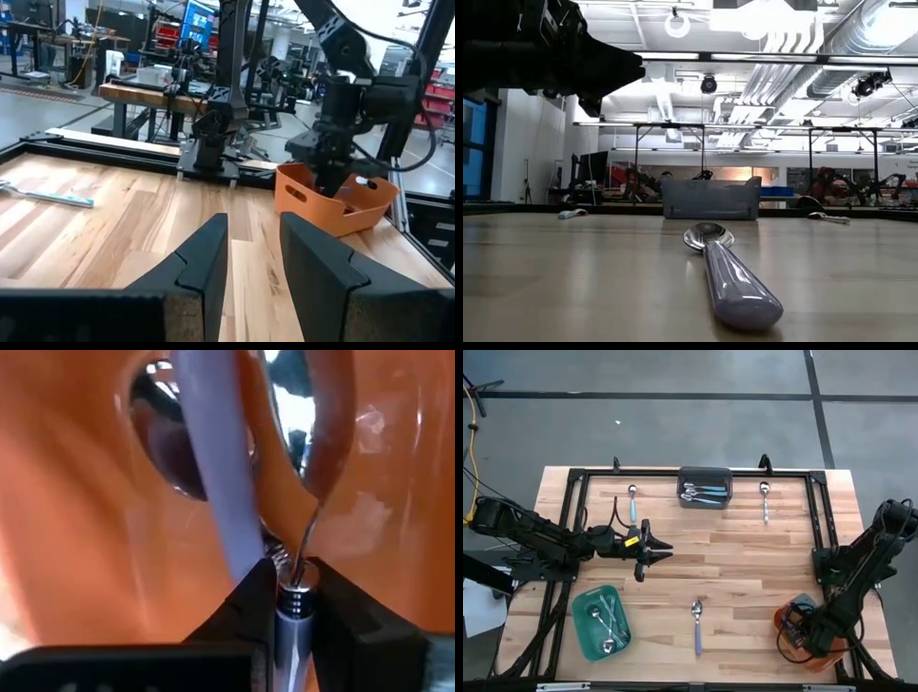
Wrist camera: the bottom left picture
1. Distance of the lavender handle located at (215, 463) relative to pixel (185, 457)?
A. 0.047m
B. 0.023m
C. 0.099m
B
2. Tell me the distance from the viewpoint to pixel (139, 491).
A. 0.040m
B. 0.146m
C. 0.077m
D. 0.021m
B
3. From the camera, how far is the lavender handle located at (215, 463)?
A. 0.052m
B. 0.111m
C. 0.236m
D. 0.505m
B
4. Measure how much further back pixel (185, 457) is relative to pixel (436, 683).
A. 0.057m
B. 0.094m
B
